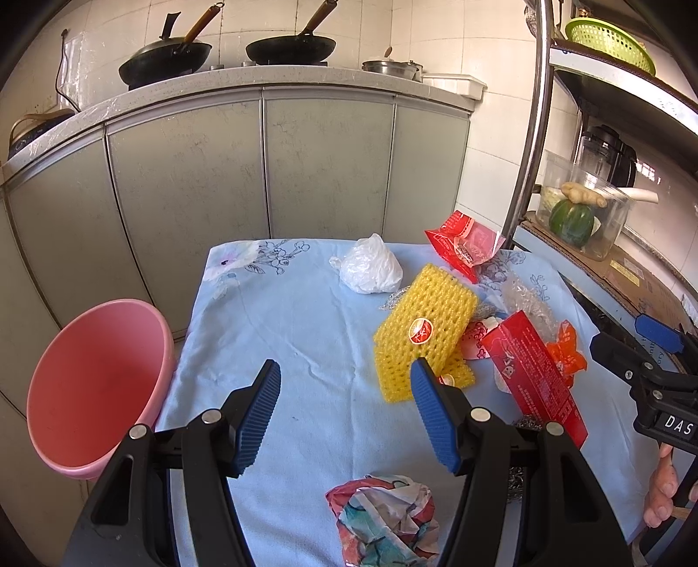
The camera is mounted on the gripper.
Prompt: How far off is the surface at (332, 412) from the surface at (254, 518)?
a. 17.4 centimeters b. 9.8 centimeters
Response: b

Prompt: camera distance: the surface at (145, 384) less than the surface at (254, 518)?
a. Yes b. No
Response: b

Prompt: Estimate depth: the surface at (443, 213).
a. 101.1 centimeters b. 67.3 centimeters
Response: a

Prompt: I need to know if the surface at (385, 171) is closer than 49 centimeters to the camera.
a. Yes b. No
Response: b

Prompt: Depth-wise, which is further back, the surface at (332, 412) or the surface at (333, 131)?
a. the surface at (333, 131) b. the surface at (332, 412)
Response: a

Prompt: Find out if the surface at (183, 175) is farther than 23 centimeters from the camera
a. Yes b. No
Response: a

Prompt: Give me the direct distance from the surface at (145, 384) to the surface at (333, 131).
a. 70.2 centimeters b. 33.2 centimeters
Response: a

